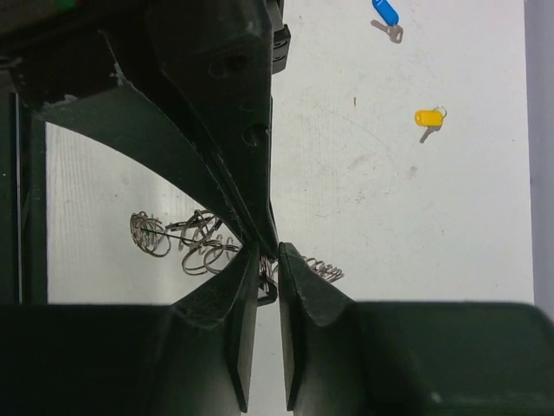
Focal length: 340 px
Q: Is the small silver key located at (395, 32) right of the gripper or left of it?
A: right
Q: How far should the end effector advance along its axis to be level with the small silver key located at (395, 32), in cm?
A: 40.8 centimeters
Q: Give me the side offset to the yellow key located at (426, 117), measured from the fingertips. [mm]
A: 221 millimeters to the right
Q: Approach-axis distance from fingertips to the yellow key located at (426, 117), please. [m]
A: 0.332 meters
